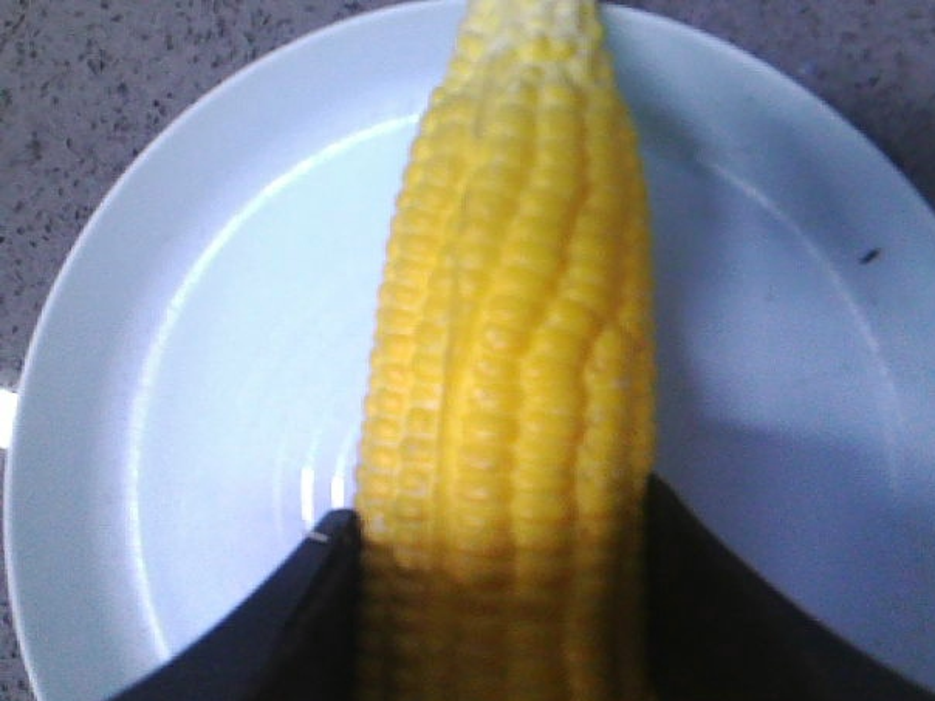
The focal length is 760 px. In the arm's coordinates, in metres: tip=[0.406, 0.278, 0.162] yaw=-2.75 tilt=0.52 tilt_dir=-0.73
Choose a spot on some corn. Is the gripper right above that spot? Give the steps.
Corn: at (506, 437)
Where the gripper would land: (510, 562)
Offset right in the image ≈ 0.004 m
Offset up in the image ≈ 0.019 m
Image right, in the arm's axes = (cos(yaw), sin(yaw)) = (cos(-2.75), sin(-2.75)) = (-0.924, -0.382)
Image up, in the arm's axes = (-sin(yaw), cos(yaw)) = (0.382, -0.924)
Move = offset right * image right + offset up * image up = 0.004 * (-0.924, -0.382) + 0.019 * (0.382, -0.924) = (0.004, -0.019) m
New position = tip + move = (0.406, 0.278) + (0.004, -0.019) = (0.410, 0.259) m
Length of the move = sqrt(0.004^2 + (-0.019)^2) = 0.019 m
Lined up (within 0.02 m)? 0.019 < 0.02, so yes
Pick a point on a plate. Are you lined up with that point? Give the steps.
Plate: at (194, 382)
Where the gripper would land: (510, 562)
Offset right in the image ≈ -0.074 m
Offset up in the image ≈ 0.033 m
Image right, in the arm's axes = (cos(yaw), sin(yaw)) = (cos(-2.75), sin(-2.75)) = (-0.924, -0.382)
Image up, in the arm's axes = (-sin(yaw), cos(yaw)) = (0.382, -0.924)
Move = offset right * image right + offset up * image up = -0.074 * (-0.924, -0.382) + 0.033 * (0.382, -0.924) = (0.081, -0.002) m
New position = tip + move = (0.406, 0.278) + (0.081, -0.002) = (0.487, 0.276) m
Length of the move = sqrt(0.081^2 + (-0.002)^2) = 0.081 m
Lined up (within 0.02 m)? 0.081 >= 0.02, so no
